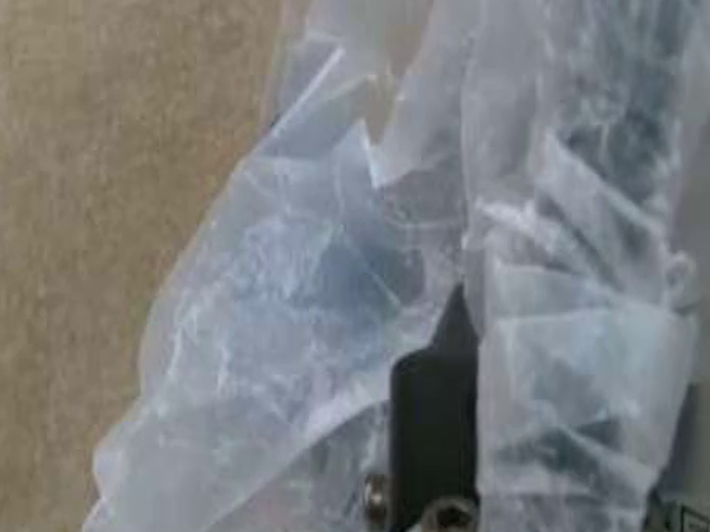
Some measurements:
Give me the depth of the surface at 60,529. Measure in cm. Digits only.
42.1

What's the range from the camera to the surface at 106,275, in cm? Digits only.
46.1

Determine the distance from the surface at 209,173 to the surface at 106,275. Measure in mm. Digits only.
77

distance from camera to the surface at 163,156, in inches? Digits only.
19.0

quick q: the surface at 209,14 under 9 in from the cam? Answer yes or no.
no

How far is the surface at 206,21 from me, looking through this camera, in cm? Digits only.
51.2

